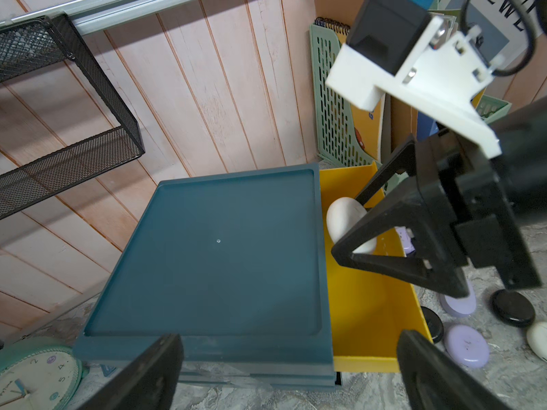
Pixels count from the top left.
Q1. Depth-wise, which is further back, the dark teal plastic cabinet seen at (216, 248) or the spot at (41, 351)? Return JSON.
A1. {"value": "spot at (41, 351)"}

